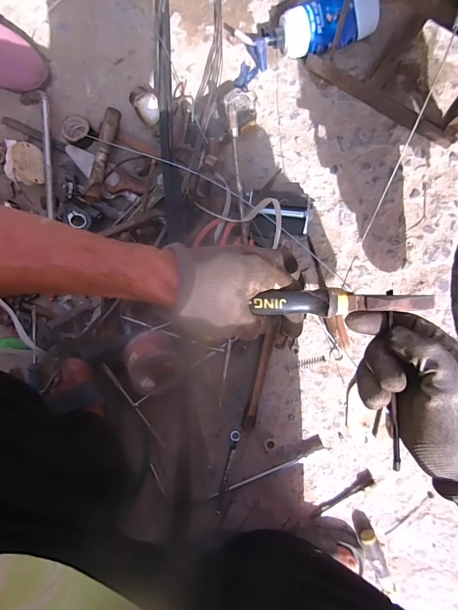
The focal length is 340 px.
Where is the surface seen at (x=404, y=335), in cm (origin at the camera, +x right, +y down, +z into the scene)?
(13.3, 2.3, 25.4)

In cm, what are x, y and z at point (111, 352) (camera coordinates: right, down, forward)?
(-20.0, 8.1, 57.0)

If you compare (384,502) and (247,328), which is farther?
(384,502)

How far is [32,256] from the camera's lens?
0.781 ft

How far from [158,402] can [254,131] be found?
19.72 inches

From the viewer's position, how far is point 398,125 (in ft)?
1.952

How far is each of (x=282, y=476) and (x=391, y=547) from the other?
218 millimetres

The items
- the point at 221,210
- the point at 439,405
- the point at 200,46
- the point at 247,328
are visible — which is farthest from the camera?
the point at 200,46

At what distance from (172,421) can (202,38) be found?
27.14 inches

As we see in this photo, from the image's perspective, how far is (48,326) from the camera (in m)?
0.572

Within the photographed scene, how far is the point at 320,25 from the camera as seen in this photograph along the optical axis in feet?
1.826

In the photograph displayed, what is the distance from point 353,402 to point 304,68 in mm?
596

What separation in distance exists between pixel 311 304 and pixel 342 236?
0.360m

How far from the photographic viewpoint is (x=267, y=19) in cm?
60.5

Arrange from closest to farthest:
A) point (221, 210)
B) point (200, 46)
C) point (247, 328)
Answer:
point (247, 328) → point (221, 210) → point (200, 46)

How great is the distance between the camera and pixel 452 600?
21.80 inches

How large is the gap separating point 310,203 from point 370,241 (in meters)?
0.124

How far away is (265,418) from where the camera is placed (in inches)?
22.77

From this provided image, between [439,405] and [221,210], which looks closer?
[439,405]

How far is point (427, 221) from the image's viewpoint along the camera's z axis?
23.05 inches

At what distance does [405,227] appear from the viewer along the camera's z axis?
0.587 meters

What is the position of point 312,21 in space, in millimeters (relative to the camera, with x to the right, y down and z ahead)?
(138, -467, 552)

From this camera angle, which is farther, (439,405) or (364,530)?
(364,530)
